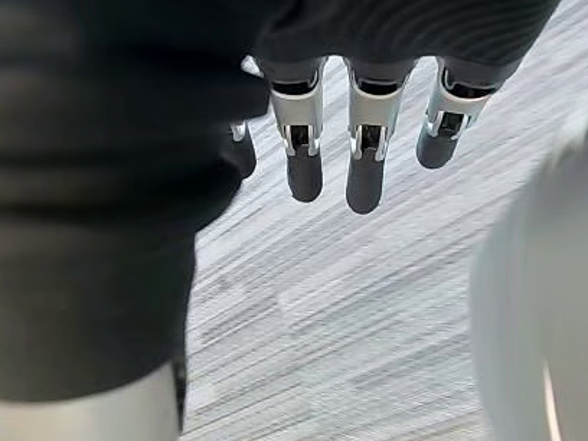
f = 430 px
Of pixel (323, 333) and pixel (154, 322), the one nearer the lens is pixel (154, 322).
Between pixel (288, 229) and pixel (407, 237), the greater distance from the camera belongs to pixel (288, 229).
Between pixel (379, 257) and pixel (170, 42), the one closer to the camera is pixel (170, 42).
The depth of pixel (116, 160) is 4.8 cm.
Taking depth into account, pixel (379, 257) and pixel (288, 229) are 18.4 cm apart.
